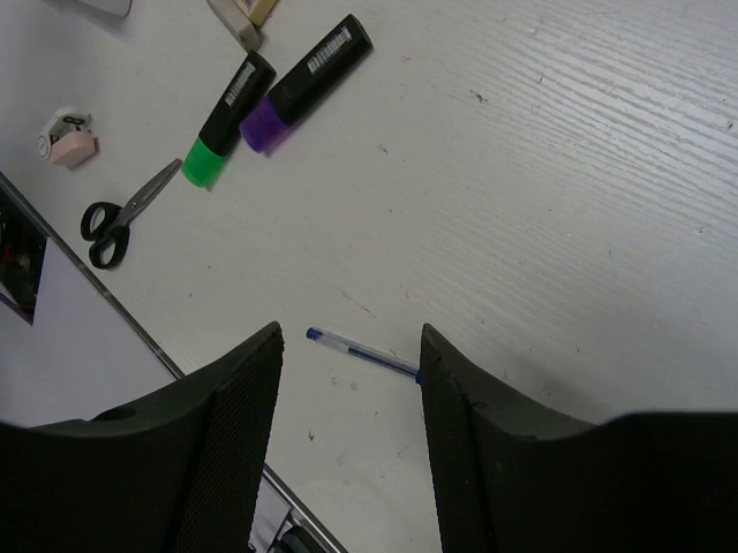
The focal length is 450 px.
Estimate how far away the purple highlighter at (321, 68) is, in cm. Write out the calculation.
Actual span ≈ 10.5 cm
Edges: (248, 142), (362, 28)
Span in the image = sqrt((362 - 248)^2 + (142 - 28)^2) = 161 px
Distance = focal length * actual span / span in the image = 450 * 10.5 / 161 = 29.3 cm
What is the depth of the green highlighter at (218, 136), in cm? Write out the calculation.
Actual span ≈ 10.5 cm
Edges: (192, 182), (263, 59)
Span in the image = sqrt((263 - 192)^2 + (182 - 59)^2) = 142 px
Distance = focal length * actual span / span in the image = 450 * 10.5 / 142 = 33.3 cm
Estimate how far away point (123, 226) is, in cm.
41.6
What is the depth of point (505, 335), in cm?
24.1
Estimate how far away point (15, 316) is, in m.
0.56
